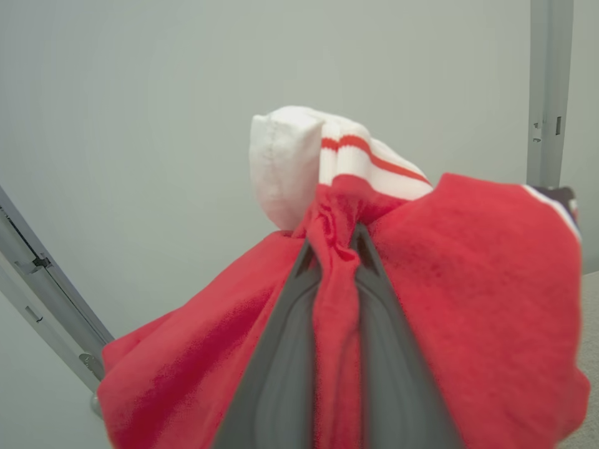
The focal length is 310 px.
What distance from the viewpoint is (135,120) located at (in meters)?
0.531

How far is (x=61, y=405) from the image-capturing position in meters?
0.545

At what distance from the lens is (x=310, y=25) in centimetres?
46.0

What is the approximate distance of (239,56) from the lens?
0.483 meters

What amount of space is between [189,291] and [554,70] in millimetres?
828

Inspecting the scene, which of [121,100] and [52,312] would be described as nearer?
[121,100]

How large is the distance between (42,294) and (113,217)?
0.179 meters

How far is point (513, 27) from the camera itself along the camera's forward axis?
0.447m

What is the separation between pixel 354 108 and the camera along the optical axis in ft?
1.681

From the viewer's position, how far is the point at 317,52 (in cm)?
47.7

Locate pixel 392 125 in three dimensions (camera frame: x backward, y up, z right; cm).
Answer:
(-52.3, 17.6, 16.6)

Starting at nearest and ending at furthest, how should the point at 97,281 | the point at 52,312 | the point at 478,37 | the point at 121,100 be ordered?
the point at 478,37, the point at 121,100, the point at 52,312, the point at 97,281

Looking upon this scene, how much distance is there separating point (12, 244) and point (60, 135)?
0.210 metres

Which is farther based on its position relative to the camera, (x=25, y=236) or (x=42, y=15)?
(x=25, y=236)

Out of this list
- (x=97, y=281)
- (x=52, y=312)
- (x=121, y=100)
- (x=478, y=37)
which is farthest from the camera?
(x=97, y=281)

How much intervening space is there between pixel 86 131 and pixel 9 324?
0.333 m

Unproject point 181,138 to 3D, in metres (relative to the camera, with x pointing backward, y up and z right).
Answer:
(-0.543, 0.152, -0.204)

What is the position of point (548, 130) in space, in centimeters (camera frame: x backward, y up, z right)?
(-51.7, 17.6, 46.2)

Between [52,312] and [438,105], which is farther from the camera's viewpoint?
[52,312]

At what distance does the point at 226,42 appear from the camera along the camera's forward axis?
47.4 cm

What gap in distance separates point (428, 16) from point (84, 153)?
62.8cm

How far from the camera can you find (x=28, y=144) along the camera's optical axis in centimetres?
55.3

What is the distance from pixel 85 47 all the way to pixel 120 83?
0.230 ft
